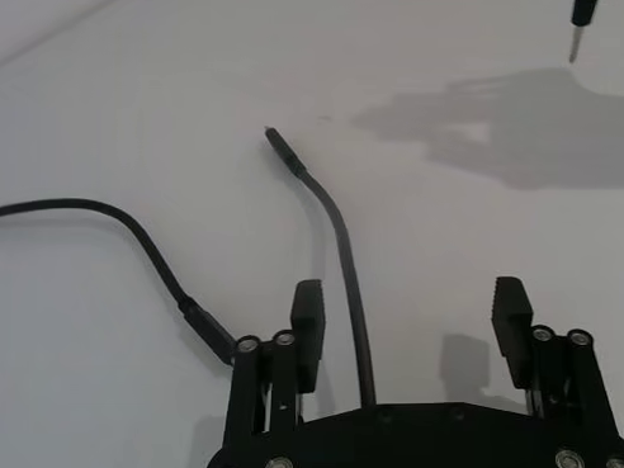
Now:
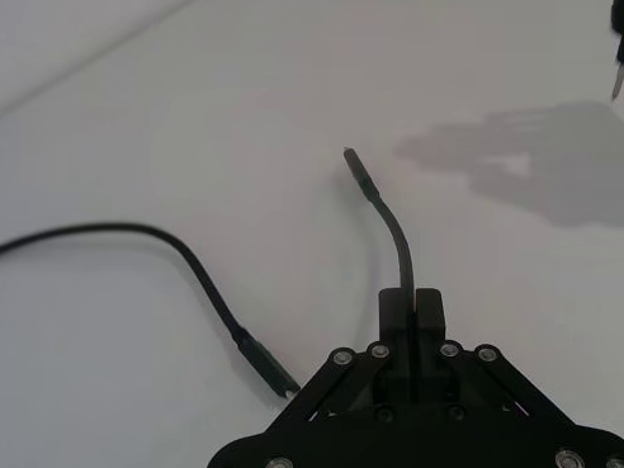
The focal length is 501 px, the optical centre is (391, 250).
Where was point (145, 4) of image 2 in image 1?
out of view
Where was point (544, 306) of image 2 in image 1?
[499, 268]
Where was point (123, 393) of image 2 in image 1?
[57, 370]
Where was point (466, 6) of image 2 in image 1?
out of view
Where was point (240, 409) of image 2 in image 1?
[180, 381]
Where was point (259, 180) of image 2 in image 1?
[210, 153]
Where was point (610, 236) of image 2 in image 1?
[568, 198]
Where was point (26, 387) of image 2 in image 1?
out of view
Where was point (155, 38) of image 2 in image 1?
[108, 17]
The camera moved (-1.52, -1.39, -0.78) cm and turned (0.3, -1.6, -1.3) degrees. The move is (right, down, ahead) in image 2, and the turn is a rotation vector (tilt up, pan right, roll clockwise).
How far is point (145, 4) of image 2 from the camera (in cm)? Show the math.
Match in image 1: out of view, so can't triangulate
Estimated depth ~ 42.2 cm
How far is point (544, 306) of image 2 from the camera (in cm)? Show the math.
Match in image 1: (499, 268)
Lens distortion: small
Corrected for the turn = (499, 268) rotated by (-0.3, 1.6, 1.3) degrees = (513, 273)
Parallax in y = 273 - 306 = -33 px
Pixels from centre = 273 - 250 = 23 px
Depth = (focal length * move down - pixels from centre * move ahead) / parallax = (501 * (-1.39) - 23 * (-0.78)) / (-33) = (-696.39 - (-17.94)) / (-33) = -678.45 / (-33) = 20.6 cm
